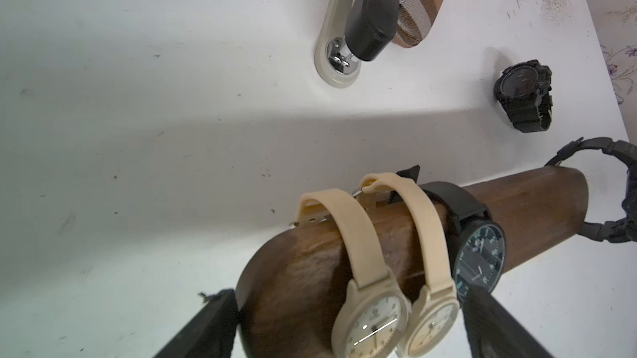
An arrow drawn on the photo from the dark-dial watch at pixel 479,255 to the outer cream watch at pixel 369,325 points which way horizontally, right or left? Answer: left
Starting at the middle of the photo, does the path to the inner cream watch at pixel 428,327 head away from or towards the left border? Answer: away from
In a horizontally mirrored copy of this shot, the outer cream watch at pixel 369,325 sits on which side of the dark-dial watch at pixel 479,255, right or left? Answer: right
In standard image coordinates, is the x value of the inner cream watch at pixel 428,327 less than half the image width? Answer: no
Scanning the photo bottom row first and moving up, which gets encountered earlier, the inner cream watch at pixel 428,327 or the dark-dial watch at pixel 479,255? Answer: the inner cream watch
